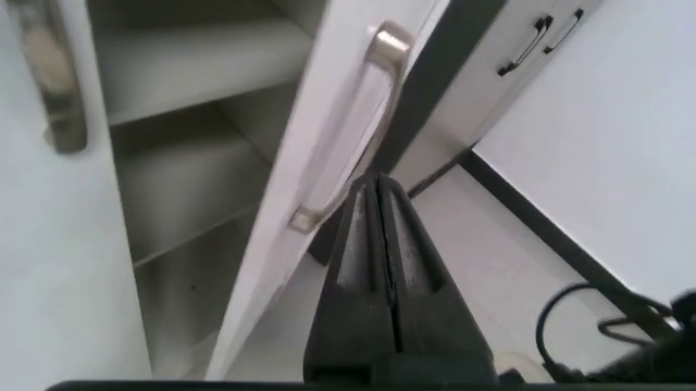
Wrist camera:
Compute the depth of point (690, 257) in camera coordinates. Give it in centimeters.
~98.8 centimeters
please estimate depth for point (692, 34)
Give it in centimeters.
~80.6 centimeters
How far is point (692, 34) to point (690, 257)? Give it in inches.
~23.6 inches
